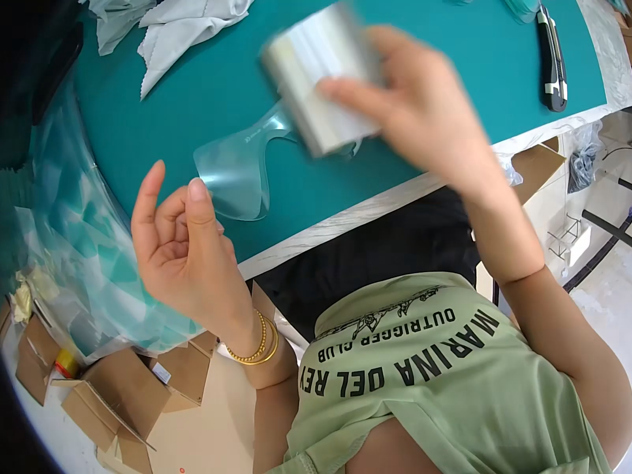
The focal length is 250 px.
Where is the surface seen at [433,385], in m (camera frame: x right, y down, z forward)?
(0.079, 0.107, 0.135)

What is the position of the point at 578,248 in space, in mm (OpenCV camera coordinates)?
(1708, 75, 890)

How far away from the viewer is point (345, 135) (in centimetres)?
15.9

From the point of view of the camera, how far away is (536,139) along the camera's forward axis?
182 millimetres

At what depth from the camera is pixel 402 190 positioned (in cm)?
21.1

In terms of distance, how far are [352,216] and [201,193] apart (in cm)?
13.2

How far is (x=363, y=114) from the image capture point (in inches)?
5.23

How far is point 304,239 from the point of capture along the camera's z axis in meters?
0.23

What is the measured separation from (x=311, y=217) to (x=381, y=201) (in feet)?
0.21

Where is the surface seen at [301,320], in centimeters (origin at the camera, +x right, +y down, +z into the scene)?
(-2.7, 14.0, 39.3)

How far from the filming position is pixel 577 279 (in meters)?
1.40

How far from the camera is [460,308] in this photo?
6.74 inches

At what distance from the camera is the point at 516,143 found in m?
0.18

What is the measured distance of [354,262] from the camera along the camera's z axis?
32.4 centimetres
